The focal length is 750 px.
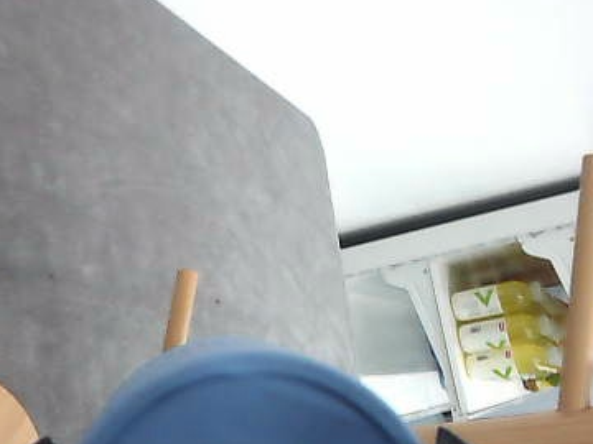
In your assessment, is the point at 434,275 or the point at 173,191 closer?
the point at 173,191

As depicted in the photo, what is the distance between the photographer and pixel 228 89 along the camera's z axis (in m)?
0.841

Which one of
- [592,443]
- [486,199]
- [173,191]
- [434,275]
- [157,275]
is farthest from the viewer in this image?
[434,275]

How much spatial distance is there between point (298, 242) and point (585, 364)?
679 mm

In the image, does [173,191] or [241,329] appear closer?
[173,191]

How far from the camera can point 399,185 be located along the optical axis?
1454 millimetres

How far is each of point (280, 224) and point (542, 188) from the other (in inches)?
35.70

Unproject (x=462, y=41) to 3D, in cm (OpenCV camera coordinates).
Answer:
(20.1, -21.9, 95.6)

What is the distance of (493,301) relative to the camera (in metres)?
1.794

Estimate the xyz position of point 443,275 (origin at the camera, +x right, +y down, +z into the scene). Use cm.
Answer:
(34.7, 12.8, 179.3)

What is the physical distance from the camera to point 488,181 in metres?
1.520

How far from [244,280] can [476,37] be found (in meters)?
0.432

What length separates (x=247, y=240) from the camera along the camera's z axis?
797mm

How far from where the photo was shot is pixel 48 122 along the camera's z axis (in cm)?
53.7

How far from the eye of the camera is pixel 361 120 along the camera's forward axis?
3.714 ft

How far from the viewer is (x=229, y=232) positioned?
30.04 inches

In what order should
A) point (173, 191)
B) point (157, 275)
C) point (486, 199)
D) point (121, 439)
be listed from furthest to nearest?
point (486, 199) > point (173, 191) > point (157, 275) > point (121, 439)

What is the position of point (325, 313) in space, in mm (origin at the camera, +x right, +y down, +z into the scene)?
(37, 117, 955)

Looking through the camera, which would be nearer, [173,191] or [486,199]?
[173,191]

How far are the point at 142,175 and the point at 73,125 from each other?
0.287 ft

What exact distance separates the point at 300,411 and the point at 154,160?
579 mm

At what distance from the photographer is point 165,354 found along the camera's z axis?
118 millimetres

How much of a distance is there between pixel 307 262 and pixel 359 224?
29.51 inches
